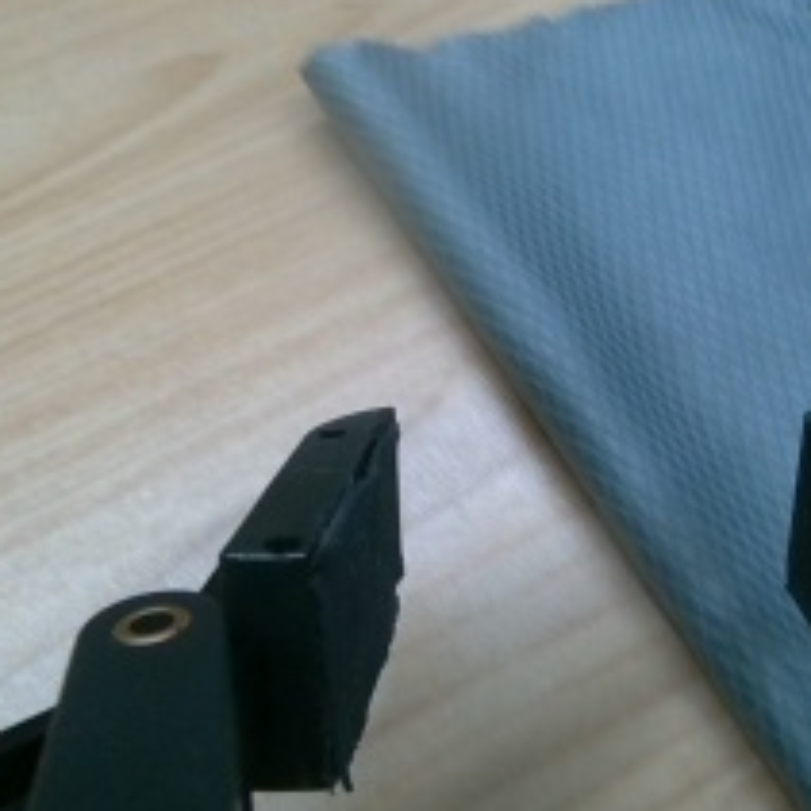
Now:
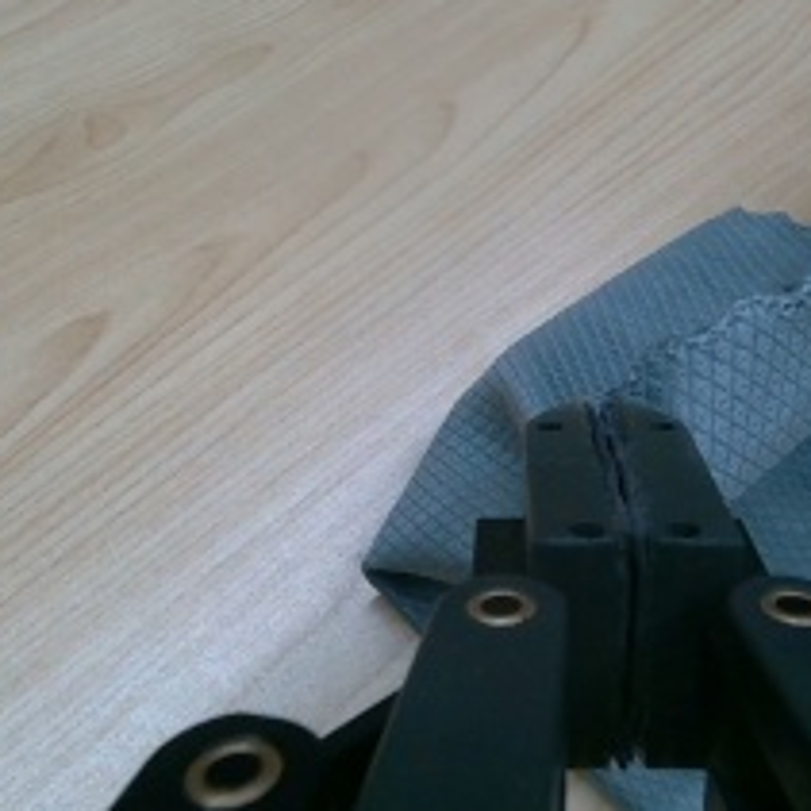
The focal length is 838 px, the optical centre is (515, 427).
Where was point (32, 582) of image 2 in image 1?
[72, 317]
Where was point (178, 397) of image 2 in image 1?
[279, 156]
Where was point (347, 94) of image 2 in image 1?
out of view
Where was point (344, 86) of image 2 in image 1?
out of view
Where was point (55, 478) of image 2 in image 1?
[124, 214]
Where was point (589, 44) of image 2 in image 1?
out of view
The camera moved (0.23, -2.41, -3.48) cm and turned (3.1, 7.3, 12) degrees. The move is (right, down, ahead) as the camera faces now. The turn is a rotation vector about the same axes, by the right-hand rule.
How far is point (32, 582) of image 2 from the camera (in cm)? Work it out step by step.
In image 1: (72, 317)
Lens distortion: small
Without the rotation = (72, 317) rotated by (-3.1, -7.3, -12) degrees = (-83, 469)
Parallax in x = -83 − 32 = -115 px
Pixels from centre = -83 − 515 = -598 px
Depth = (focal length × move right − pixels from centre × move ahead) ÷ parallax = (838 × 0.23 − (-598) × (-3.48)) ÷ (-115) = (192.74 − 2081.04) ÷ (-115) = -1888.3 ÷ (-115) = 16.4 cm
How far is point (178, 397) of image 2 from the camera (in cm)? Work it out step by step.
In image 1: (279, 156)
Lens distortion: small
Without the rotation = (279, 156) rotated by (-3.1, -7.3, -12) degrees = (115, 261)
Parallax in y = 261 − 397 = -136 px
Pixels from centre = 261 − 427 = -166 px
Depth = (focal length × move down − pixels from centre × move ahead) ÷ parallax = (838 × (-2.41) − (-166) × (-3.48)) ÷ (-136) = (-2019.58 − 577.68) ÷ (-136) = -2597.26 ÷ (-136) = 19.1 cm
